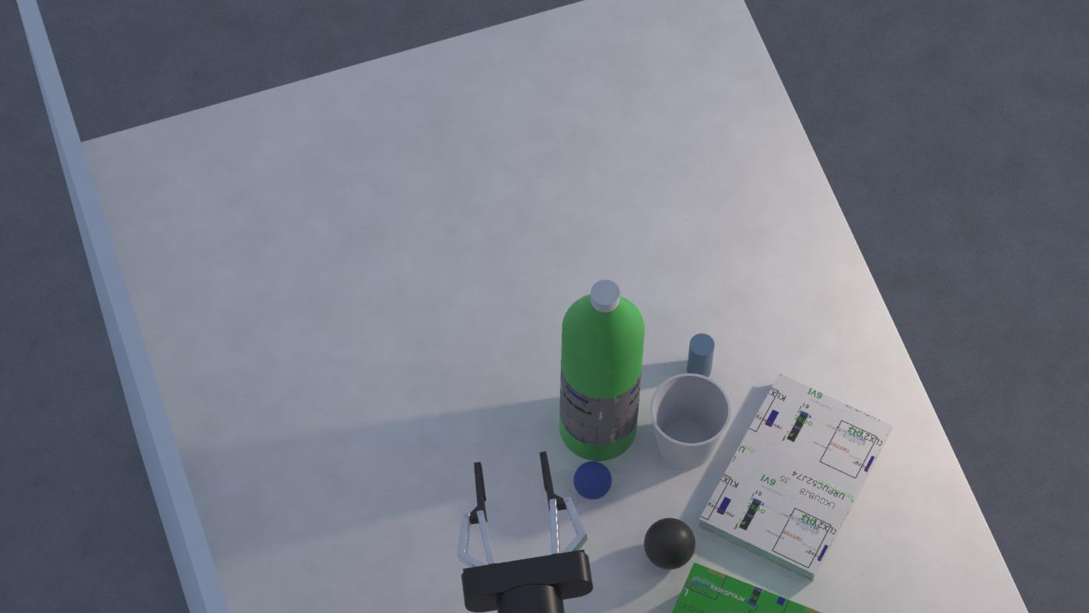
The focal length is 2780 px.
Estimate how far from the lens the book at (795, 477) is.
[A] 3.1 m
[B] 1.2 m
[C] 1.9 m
A

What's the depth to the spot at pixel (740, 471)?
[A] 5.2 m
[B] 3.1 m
B

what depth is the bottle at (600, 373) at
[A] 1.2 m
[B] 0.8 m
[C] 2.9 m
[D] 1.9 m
C

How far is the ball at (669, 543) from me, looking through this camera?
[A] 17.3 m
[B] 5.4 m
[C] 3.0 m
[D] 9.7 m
C

